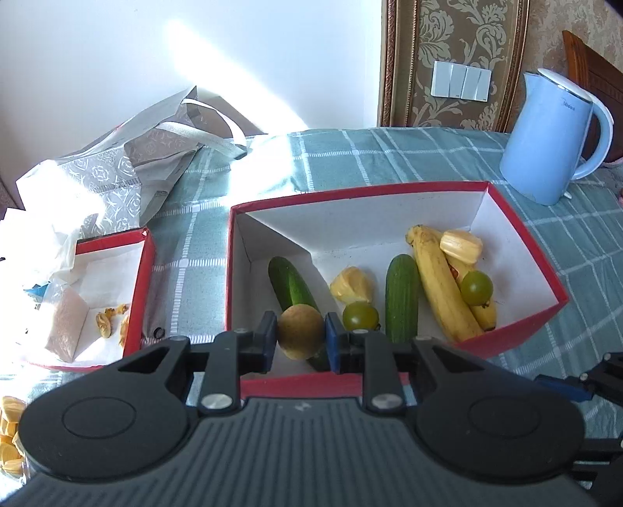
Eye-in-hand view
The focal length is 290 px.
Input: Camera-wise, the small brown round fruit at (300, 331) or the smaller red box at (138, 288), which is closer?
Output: small brown round fruit
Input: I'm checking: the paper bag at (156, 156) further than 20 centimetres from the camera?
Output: Yes.
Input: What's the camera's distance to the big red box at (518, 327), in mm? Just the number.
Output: 182
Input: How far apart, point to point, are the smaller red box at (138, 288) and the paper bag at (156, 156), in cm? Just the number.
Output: 31.8
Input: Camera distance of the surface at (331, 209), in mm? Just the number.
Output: 307
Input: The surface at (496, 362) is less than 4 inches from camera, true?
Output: No.
